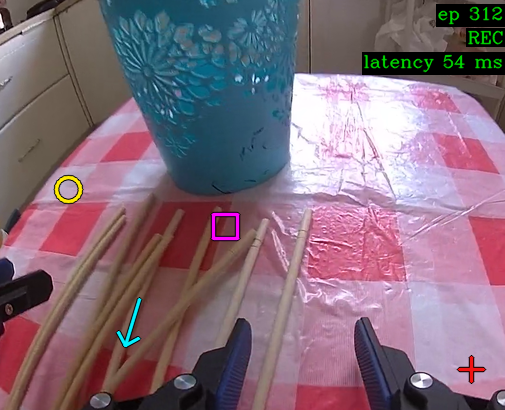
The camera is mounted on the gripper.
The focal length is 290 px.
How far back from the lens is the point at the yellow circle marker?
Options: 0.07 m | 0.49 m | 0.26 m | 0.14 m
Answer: 0.26 m
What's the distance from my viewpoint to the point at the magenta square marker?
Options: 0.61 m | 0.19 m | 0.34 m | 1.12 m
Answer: 0.19 m
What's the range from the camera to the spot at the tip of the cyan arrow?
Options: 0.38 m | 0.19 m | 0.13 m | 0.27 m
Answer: 0.13 m
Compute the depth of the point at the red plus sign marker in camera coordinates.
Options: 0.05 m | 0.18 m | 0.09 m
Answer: 0.09 m
